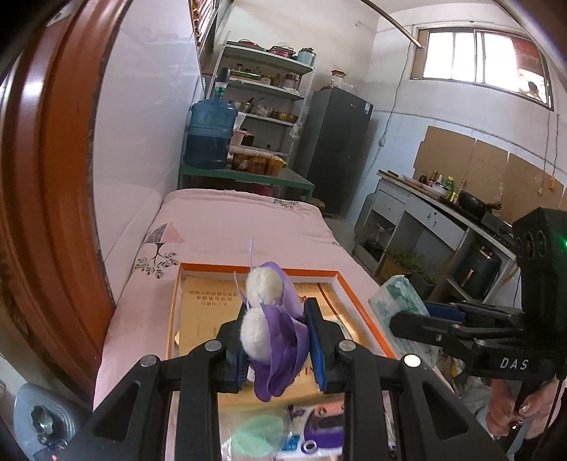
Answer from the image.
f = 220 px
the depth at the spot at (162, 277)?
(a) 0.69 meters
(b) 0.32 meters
b

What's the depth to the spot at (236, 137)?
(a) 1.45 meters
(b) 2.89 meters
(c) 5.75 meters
a

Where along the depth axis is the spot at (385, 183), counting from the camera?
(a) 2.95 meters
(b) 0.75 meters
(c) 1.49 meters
c

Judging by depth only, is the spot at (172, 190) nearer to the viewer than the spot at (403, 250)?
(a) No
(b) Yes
b

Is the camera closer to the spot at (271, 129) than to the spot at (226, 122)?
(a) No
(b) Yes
a

